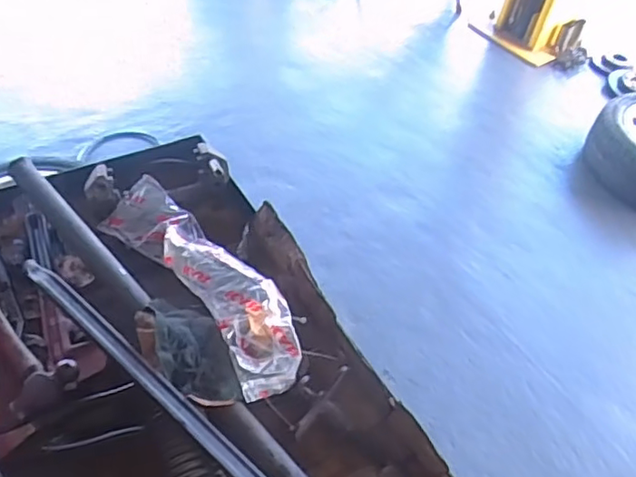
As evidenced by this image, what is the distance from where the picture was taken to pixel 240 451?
1.946ft

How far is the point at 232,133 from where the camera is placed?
2475 millimetres

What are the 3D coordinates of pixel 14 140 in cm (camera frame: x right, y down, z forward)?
(-114.5, -37.1, 219.7)

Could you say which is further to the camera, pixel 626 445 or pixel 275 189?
pixel 275 189

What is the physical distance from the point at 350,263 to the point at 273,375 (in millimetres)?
1380

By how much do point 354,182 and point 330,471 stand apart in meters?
1.745

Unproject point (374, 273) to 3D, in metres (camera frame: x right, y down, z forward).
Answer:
(0.188, 0.117, 1.988)

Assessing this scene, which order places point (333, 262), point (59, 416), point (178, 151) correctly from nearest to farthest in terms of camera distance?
point (59, 416) → point (178, 151) → point (333, 262)

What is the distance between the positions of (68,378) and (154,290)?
188mm

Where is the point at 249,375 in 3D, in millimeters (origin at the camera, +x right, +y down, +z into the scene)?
(-73, 146, 627)

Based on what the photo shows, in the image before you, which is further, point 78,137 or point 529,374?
point 78,137

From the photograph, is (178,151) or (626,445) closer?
(178,151)

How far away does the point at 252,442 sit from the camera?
0.607 meters

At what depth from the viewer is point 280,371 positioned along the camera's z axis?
645mm

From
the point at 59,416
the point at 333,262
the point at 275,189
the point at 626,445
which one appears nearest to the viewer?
the point at 59,416

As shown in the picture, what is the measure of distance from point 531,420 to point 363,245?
30.63 inches

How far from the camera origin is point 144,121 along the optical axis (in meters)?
2.457

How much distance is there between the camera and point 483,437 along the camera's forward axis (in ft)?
5.217

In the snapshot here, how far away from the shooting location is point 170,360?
63.0cm

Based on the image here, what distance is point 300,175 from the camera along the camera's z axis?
2.316 metres

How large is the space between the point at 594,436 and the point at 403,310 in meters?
0.624

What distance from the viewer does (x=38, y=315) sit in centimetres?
71.9

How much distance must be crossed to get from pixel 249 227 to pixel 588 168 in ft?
6.434
